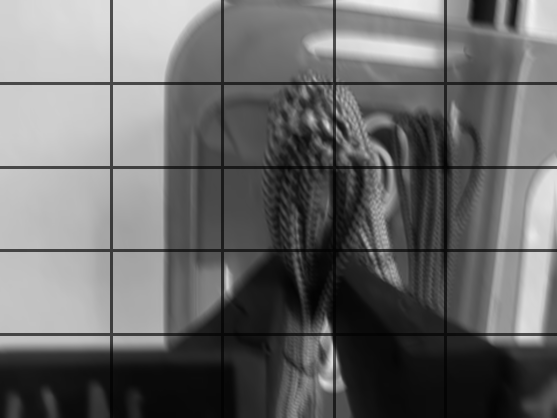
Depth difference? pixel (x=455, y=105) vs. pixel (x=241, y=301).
The gap is 10.7 cm.
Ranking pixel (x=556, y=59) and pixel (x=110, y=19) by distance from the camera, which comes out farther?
Pixel (x=110, y=19) is farther.
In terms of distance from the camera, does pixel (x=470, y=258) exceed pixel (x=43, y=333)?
Yes.
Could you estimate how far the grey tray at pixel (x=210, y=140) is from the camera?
Somewhere near 17.1 cm.
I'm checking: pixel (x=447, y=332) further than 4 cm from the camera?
Yes.
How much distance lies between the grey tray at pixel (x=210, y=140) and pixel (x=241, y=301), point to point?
They're about 11.2 cm apart.
